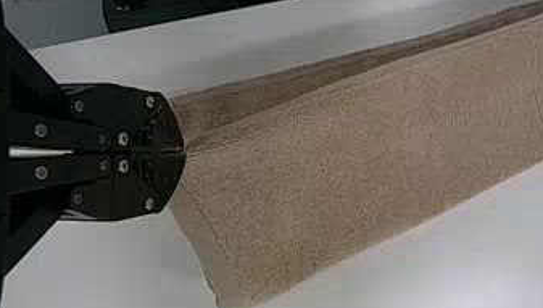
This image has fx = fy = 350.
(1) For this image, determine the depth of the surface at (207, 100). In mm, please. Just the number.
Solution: 293
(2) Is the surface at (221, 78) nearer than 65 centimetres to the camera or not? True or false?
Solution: true
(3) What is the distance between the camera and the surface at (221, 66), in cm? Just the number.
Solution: 30.2
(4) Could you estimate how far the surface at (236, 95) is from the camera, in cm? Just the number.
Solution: 29.9
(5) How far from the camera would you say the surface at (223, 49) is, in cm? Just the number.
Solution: 30.3
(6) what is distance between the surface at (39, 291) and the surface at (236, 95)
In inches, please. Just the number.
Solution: 8.0
